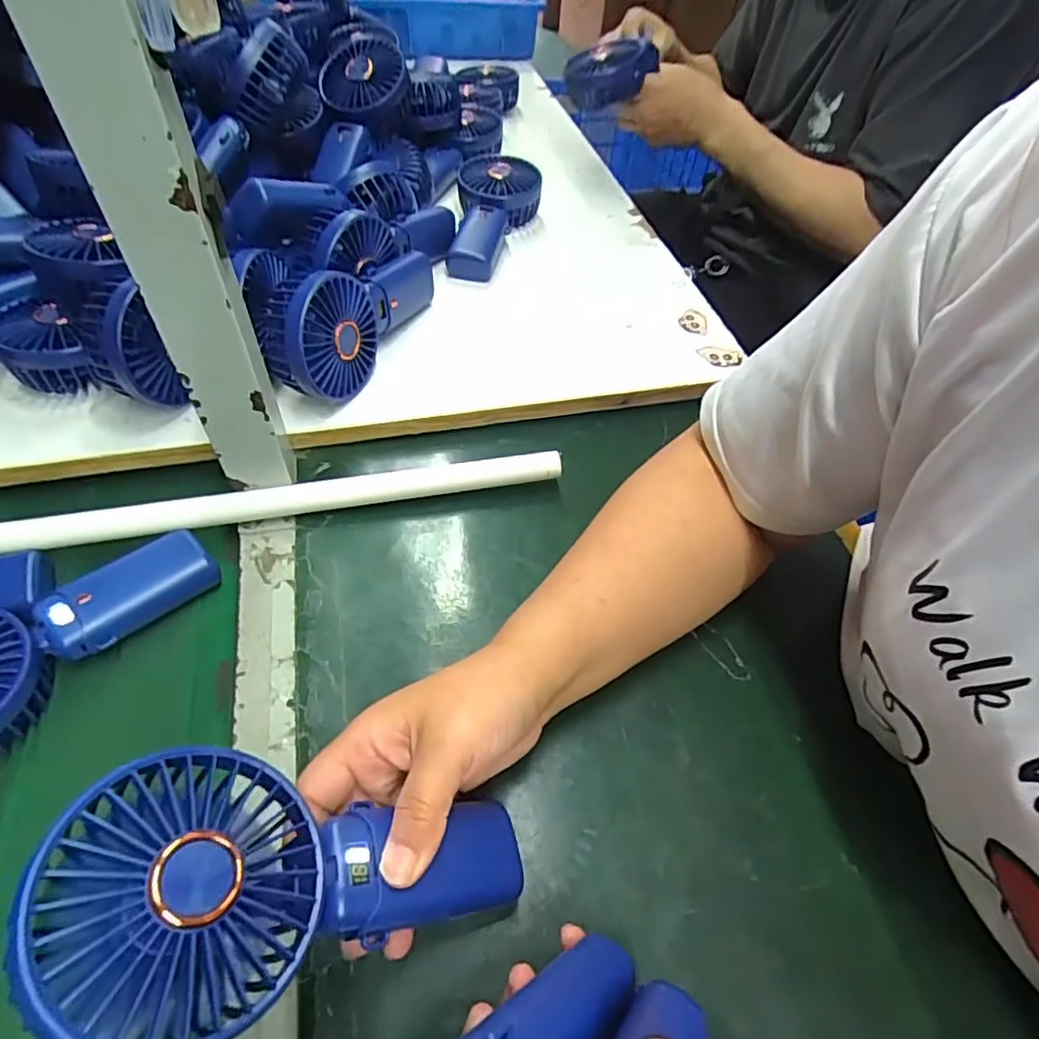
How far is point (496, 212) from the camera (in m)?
0.60
